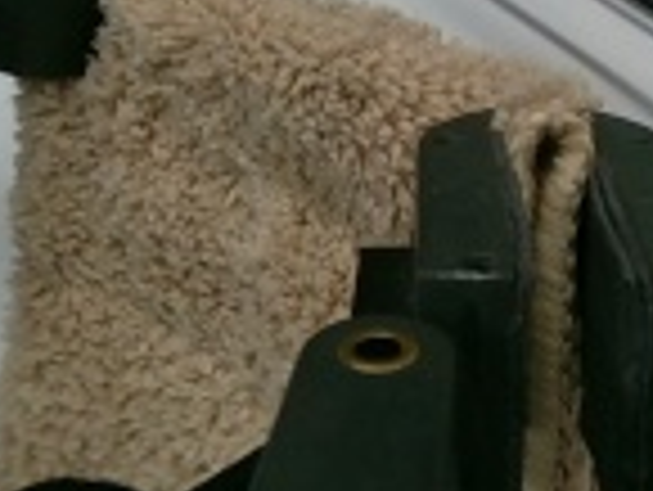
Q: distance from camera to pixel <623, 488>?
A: Relative to the camera, pixel <623, 488> sits at a depth of 0.079 meters.
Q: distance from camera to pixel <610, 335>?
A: Relative to the camera, pixel <610, 335> sits at a depth of 0.080 meters.
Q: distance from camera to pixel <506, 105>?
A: Relative to the camera, pixel <506, 105> sits at a depth of 0.105 meters.
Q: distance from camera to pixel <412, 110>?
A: Relative to the camera, pixel <412, 110> sits at a depth of 0.111 meters.
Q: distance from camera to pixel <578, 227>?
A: Relative to the camera, pixel <578, 227> sits at a depth of 0.092 meters.
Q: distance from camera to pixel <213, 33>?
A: Relative to the camera, pixel <213, 33> sits at a depth of 0.136 meters.
